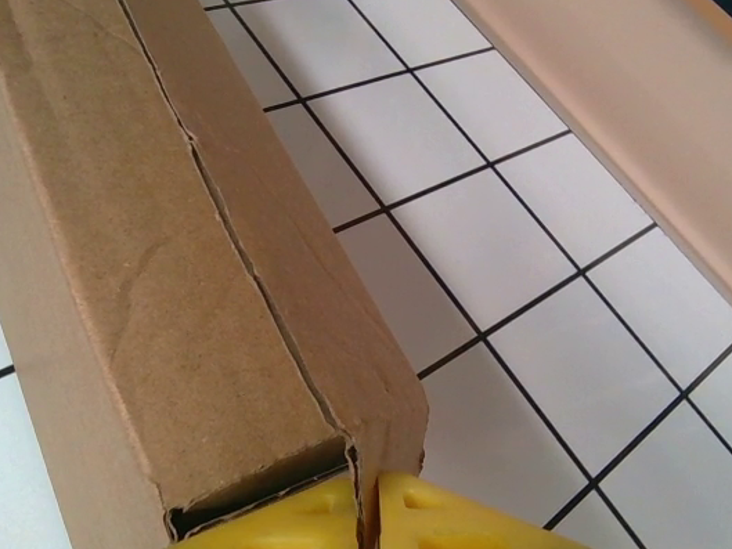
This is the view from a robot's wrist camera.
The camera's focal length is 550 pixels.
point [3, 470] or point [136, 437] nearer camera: point [136, 437]
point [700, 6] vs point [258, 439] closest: point [258, 439]
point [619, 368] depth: 340mm
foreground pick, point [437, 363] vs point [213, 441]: point [213, 441]
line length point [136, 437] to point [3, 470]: 183mm
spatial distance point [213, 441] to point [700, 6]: 448mm
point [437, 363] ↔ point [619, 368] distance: 124mm
